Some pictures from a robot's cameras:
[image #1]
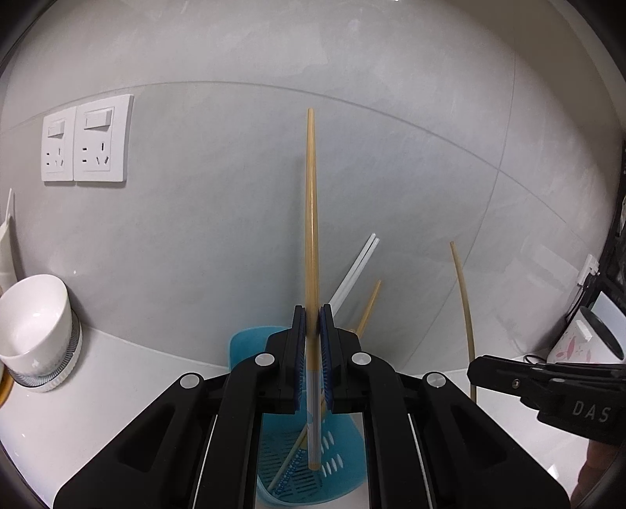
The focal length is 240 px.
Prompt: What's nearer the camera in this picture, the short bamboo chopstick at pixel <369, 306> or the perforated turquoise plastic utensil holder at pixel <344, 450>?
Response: The perforated turquoise plastic utensil holder.

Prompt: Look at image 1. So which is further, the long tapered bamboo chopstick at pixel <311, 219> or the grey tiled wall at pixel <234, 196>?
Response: The grey tiled wall.

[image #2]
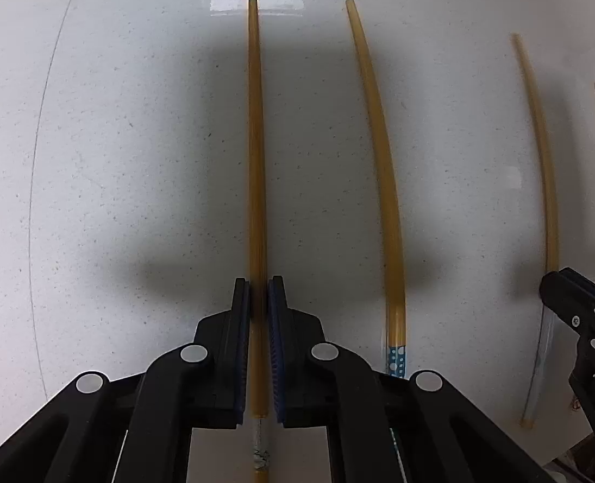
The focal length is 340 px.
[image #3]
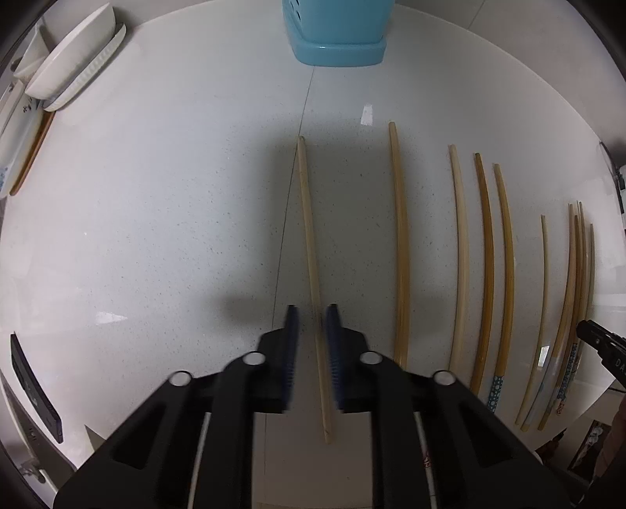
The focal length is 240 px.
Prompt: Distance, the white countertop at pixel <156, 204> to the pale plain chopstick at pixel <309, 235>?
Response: 10.3 centimetres.

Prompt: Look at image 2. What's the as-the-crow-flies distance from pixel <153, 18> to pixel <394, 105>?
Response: 12.1 centimetres.

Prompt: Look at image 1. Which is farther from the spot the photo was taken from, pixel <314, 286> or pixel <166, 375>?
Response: Pixel <166, 375>.

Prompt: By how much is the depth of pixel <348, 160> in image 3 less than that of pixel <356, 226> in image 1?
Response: 8.1 centimetres.

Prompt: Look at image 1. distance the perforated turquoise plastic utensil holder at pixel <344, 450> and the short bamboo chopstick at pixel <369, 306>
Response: 15.4 centimetres.

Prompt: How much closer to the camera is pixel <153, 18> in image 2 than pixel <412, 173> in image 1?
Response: 7.5 centimetres.

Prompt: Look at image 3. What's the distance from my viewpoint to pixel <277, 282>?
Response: 12.8 centimetres.

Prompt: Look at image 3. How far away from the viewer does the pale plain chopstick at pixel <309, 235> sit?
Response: 13.0 centimetres.

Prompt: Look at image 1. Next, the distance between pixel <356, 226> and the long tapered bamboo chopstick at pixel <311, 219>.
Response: 9.2 centimetres.

